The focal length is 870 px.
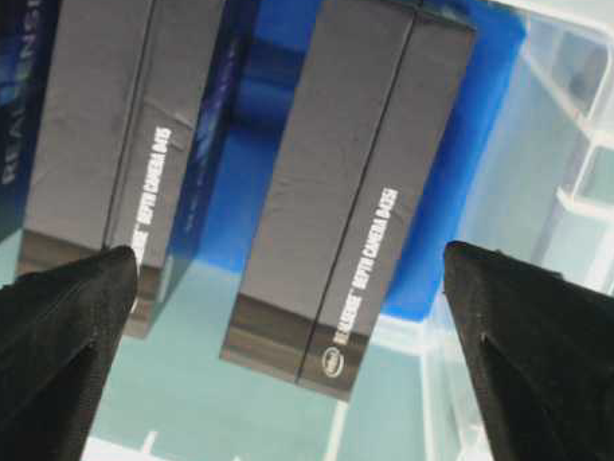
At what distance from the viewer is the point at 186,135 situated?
305mm

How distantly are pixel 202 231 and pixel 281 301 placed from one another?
0.101 metres

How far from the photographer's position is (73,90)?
12.01 inches

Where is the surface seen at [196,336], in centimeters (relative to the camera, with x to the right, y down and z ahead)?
(-4.6, 4.4, 36.2)

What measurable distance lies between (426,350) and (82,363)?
27.8 cm

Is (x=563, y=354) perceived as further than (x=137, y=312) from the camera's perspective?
No

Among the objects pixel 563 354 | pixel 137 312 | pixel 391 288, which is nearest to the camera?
pixel 563 354

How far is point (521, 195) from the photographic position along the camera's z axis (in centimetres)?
30.7

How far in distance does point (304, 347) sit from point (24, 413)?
202mm

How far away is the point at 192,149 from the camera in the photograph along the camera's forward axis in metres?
0.313

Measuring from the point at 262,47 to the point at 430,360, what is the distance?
0.156 m

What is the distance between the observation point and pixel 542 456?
122 mm

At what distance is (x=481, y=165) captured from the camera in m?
0.375

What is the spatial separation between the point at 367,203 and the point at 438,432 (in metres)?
0.093

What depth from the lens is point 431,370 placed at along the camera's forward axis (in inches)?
14.82

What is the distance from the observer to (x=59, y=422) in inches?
4.97

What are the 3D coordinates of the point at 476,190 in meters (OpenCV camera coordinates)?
(0.073, -0.017, 0.376)

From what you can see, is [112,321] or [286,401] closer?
[112,321]

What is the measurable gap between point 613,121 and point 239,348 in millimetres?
158

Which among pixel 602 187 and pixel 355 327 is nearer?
pixel 602 187

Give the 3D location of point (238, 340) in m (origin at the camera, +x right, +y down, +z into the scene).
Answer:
(-0.026, 0.041, 0.325)

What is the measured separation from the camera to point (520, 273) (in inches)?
5.12

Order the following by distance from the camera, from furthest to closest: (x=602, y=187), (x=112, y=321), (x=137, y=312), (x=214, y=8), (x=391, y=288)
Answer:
(x=391, y=288) > (x=137, y=312) > (x=214, y=8) > (x=602, y=187) > (x=112, y=321)
